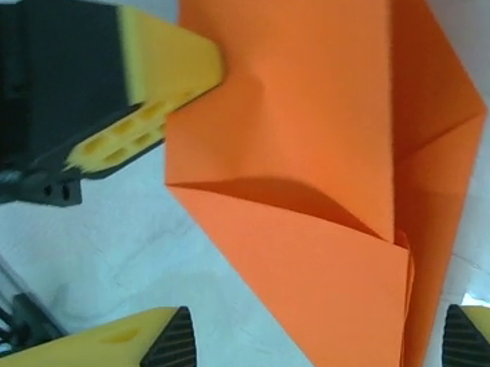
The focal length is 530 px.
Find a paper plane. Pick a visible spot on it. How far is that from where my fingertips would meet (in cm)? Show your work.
Where the fingertips would meet: at (318, 333), depth ≈ 9.3 cm
Paper plane: at (303, 66), depth ≈ 17.9 cm
Ahead = object depth - fingertip depth = 17.9 - 9.3 = 8.6 cm
Right of the fingertips ≈ -0.4 cm
Down from the fingertips ≈ -5.8 cm
Total distance = √(ahead² + right² + down²) = √(8.6² + (-0.4)² + (-5.8)²) = 10.4 cm
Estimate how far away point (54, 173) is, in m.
0.180
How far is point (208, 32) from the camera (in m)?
0.199
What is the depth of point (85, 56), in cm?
17.1
